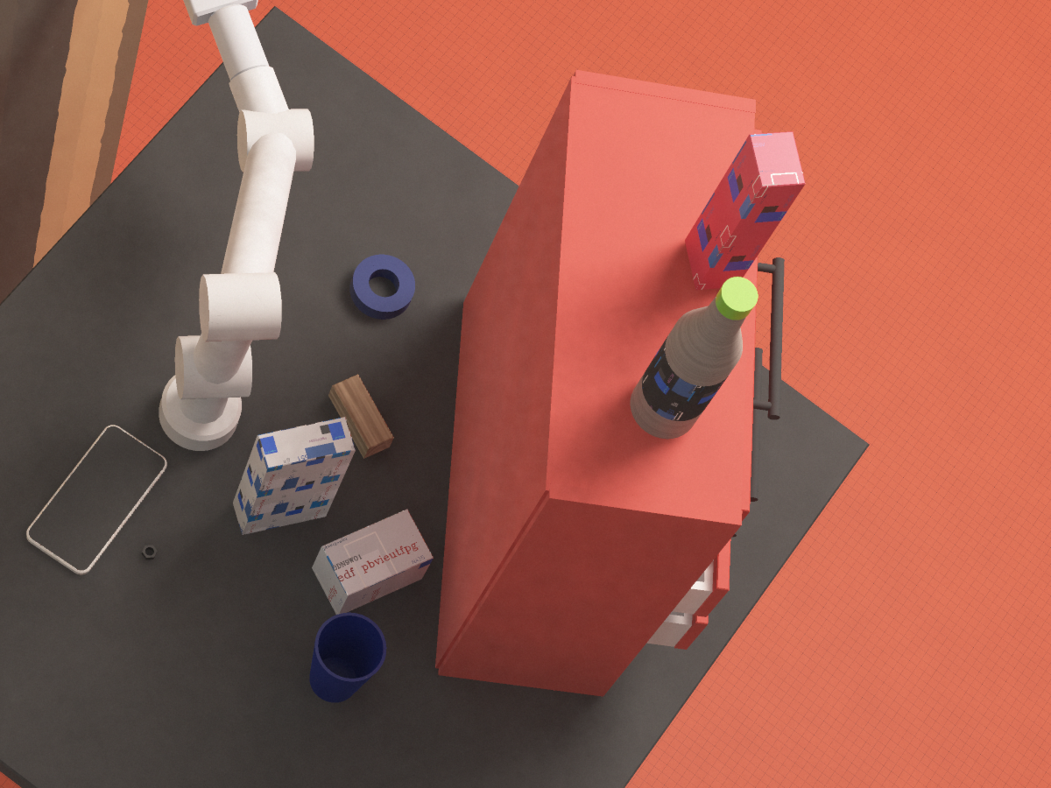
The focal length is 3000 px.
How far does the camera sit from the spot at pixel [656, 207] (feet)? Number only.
8.7
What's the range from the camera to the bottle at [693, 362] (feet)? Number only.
8.0
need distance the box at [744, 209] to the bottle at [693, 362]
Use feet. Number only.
0.5
